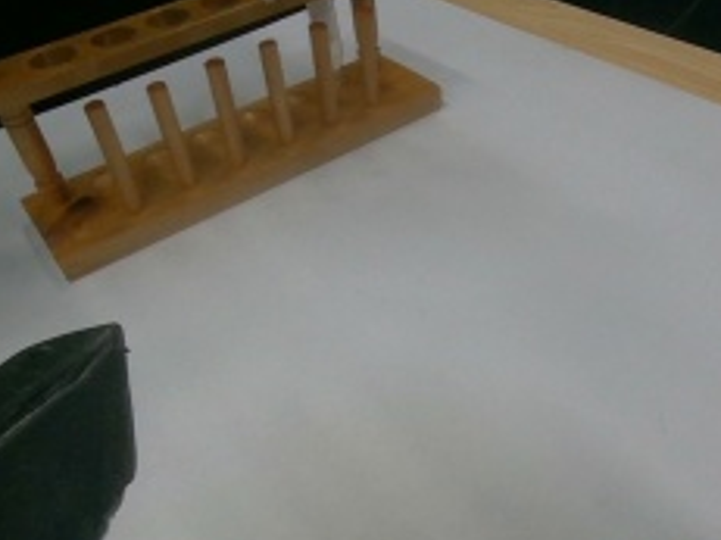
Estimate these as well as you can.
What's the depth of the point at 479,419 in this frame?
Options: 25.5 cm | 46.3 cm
25.5 cm
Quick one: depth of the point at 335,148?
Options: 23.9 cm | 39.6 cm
39.6 cm
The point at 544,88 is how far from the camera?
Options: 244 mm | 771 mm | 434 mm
434 mm
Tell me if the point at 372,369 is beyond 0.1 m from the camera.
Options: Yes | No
Yes
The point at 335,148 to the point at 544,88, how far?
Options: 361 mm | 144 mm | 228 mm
144 mm
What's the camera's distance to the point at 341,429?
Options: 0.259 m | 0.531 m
0.259 m
